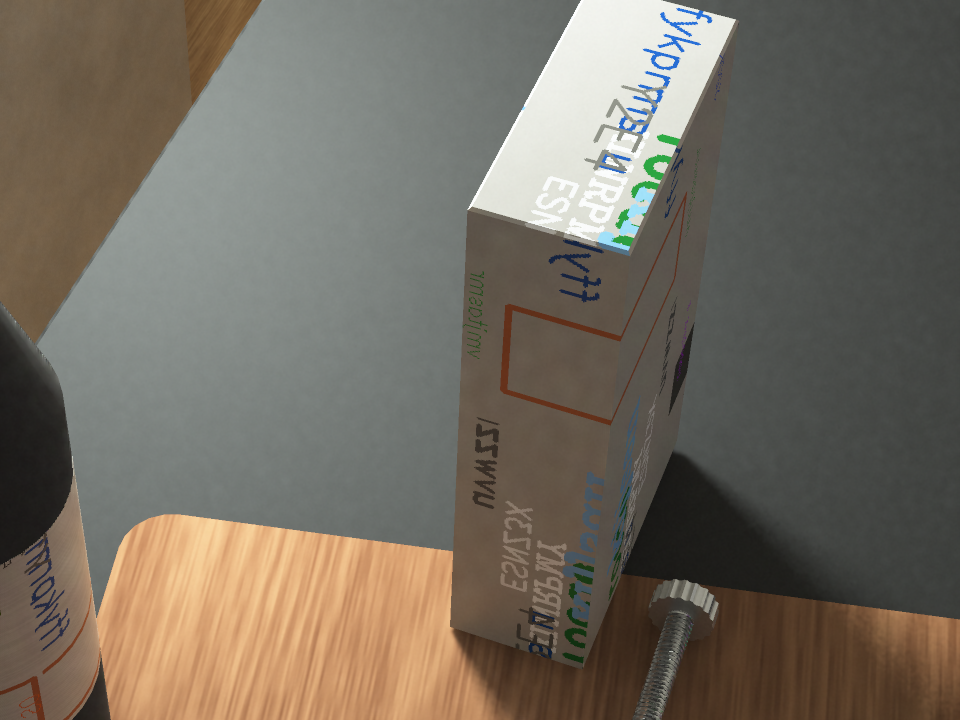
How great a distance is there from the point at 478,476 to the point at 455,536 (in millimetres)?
29

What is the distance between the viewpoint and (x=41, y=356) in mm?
535

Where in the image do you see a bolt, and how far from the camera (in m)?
(677, 625), 0.654 m

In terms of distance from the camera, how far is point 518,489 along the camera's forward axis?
2.005ft

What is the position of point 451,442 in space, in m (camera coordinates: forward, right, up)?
(0.716, -0.009, -0.025)

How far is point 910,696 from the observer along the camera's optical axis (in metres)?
0.657

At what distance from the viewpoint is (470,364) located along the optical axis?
58.3cm

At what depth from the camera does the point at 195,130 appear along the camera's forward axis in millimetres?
807

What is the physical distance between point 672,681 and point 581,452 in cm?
8.8

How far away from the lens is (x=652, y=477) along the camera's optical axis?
685 millimetres

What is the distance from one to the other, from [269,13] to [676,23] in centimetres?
29.1

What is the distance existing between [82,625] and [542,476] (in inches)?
4.81

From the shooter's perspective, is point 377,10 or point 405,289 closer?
point 405,289

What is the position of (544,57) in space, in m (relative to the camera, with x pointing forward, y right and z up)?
(0.839, 0.023, 0.108)

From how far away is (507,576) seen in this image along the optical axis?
2.098 feet

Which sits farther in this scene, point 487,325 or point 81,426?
point 81,426

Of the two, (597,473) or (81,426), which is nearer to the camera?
(597,473)

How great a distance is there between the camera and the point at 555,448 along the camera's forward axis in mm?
594
